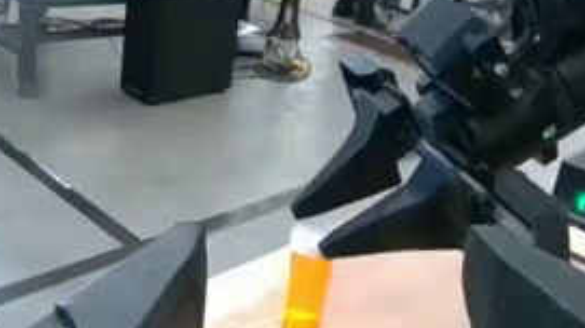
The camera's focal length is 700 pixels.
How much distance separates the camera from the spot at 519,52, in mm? About 355 mm.
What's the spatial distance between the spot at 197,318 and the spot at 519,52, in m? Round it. About 0.30 m.
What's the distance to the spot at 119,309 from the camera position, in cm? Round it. About 8 cm.
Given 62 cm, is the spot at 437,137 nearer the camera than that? Yes.
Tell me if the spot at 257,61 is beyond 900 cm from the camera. No.
